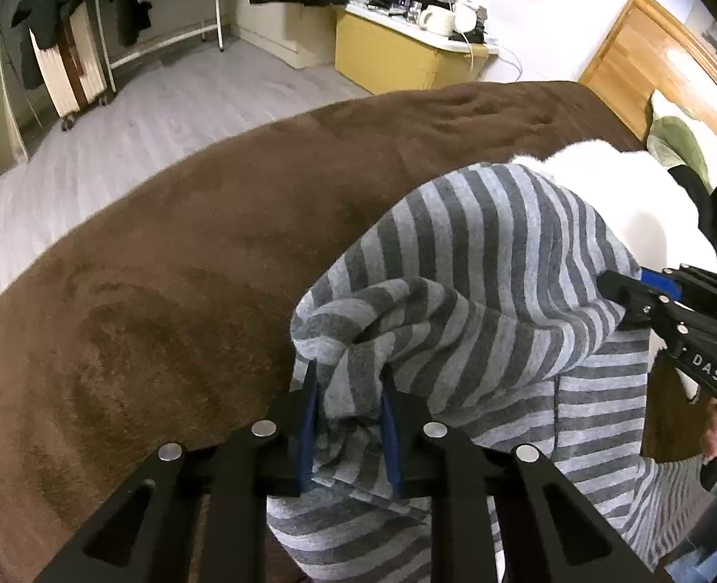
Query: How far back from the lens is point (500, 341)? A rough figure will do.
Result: About 5 inches.
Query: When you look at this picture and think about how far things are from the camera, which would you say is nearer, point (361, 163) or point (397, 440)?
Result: Point (397, 440).
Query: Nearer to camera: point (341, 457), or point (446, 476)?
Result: Point (446, 476).
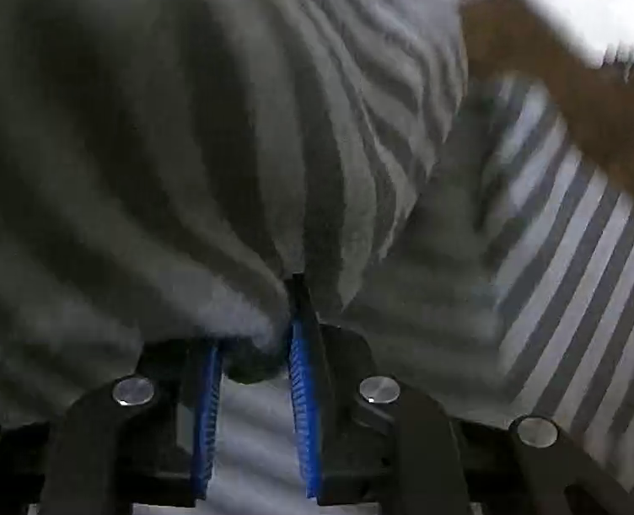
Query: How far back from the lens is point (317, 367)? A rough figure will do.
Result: About 3 inches.
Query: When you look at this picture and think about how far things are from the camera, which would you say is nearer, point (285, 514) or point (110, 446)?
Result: Point (110, 446).
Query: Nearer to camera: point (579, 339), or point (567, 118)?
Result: Point (579, 339).
